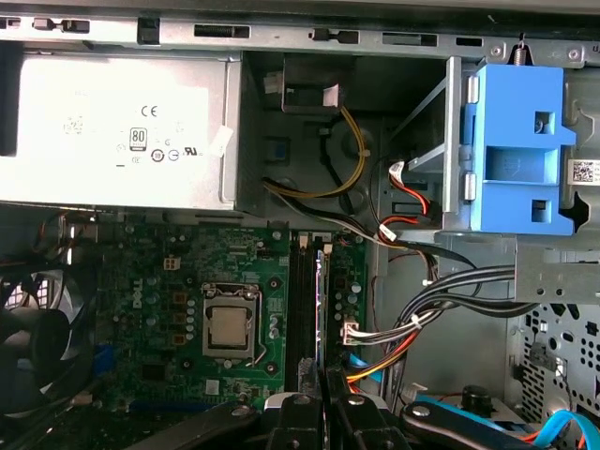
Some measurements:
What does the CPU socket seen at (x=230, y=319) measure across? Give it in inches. 1.8 in
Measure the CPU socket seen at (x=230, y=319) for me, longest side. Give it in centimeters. 6.5 cm
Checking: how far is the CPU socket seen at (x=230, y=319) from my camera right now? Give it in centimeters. 32.3 cm
